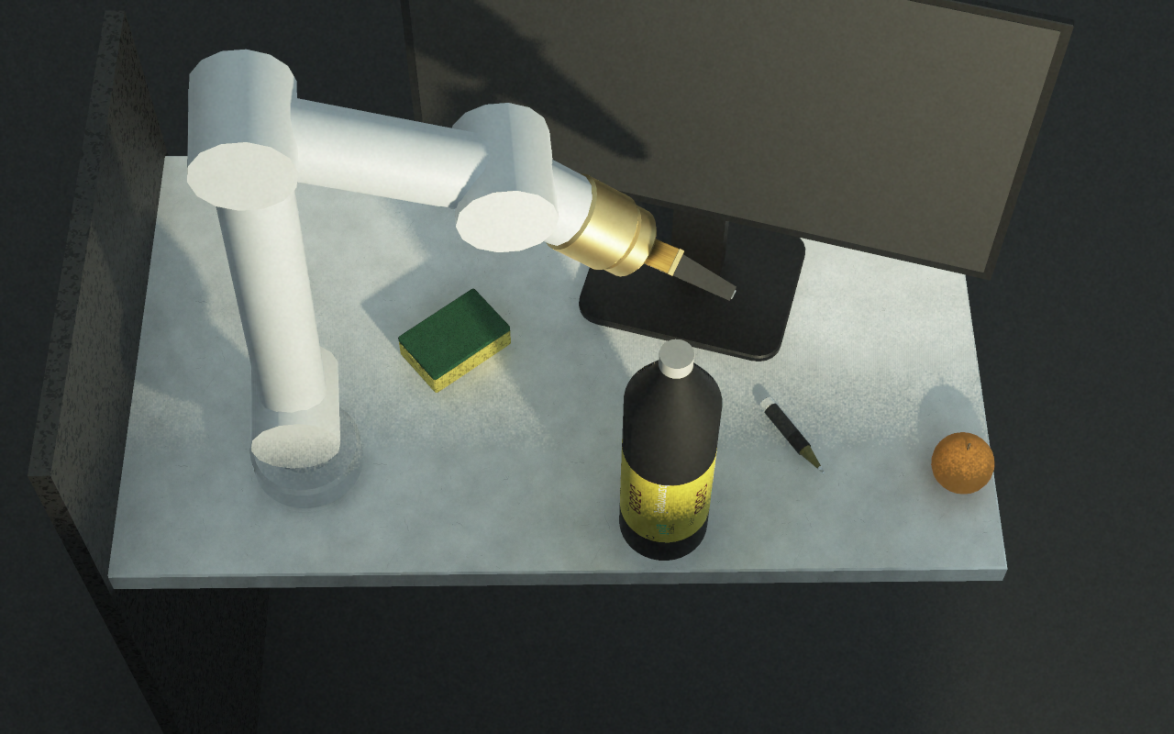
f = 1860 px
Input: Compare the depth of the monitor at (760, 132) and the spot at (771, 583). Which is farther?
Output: spot at (771, 583)
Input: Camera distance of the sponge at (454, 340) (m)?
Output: 1.93
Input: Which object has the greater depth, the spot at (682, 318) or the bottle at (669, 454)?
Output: spot at (682, 318)
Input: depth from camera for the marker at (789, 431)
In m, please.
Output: 1.89
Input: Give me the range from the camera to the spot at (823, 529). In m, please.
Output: 1.85
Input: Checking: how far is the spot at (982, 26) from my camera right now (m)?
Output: 1.57
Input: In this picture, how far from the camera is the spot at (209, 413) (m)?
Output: 1.92
